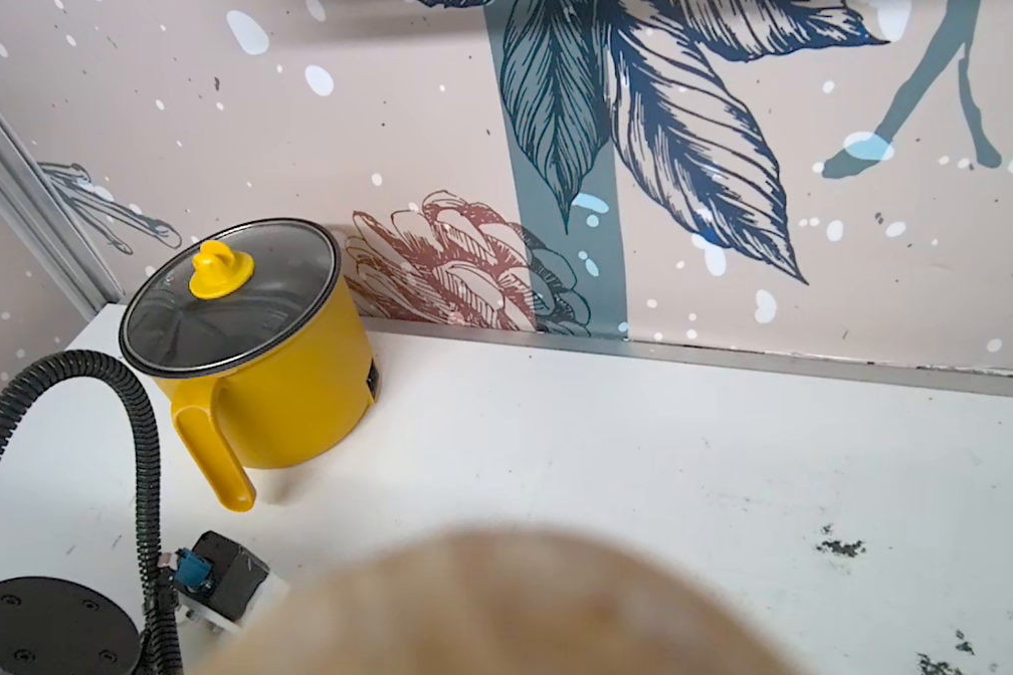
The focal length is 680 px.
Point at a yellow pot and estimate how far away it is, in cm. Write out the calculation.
Pixel: (242, 330)
Opposite edges: (171, 409), (349, 292)
Span in the image = √((349 - 171)² + (409 - 292)²) = 213 px
Real span ≈ 14.7 cm
Depth = focal length × real span / span in the image = 680 × 14.7 / 213 = 46.9 cm
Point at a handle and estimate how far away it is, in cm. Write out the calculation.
Pixel: (195, 414)
Opposite edges: (188, 381), (232, 510)
Span in the image = √((232 - 188)² + (510 - 381)²) = 136 px
Real span ≈ 9.6 cm
Depth = focal length × real span / span in the image = 680 × 9.6 / 136 = 48.0 cm
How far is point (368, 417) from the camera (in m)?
0.582
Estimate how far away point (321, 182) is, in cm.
60.8
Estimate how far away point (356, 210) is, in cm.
61.7
